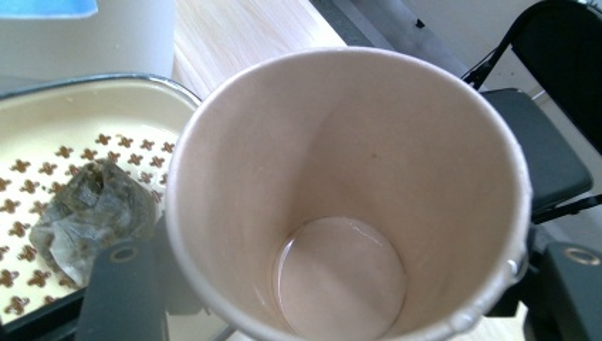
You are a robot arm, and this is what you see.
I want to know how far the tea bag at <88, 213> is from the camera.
~137mm
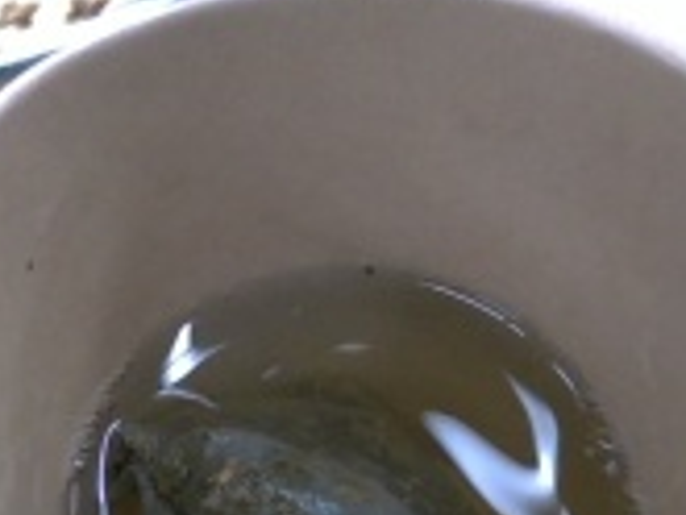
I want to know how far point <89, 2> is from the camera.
~142mm
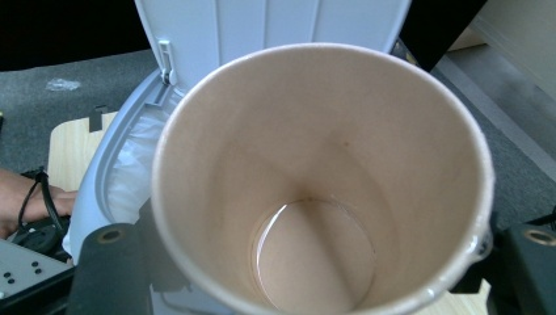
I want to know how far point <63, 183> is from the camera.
~438mm
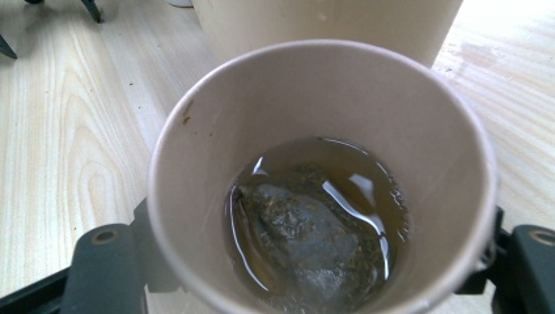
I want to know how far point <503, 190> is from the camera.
~134mm
